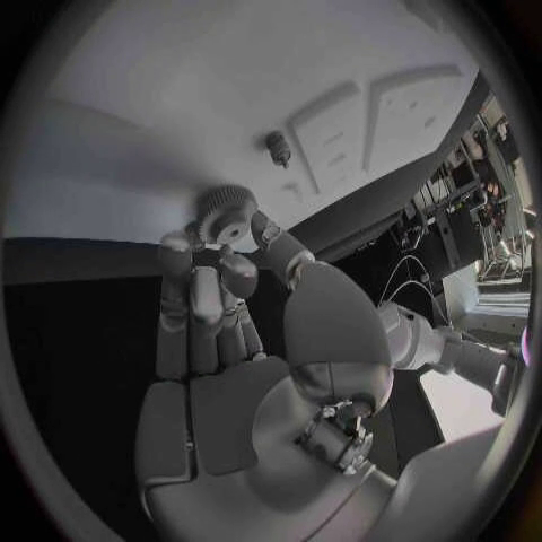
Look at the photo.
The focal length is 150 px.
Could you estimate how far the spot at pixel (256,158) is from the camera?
10.3 cm
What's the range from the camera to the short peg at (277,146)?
8.6 cm
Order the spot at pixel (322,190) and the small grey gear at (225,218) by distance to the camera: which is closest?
the small grey gear at (225,218)
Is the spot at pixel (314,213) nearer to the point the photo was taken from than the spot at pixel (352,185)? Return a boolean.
false
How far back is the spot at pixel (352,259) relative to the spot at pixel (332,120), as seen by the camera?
214.4 cm
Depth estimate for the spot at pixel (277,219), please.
21.6 cm
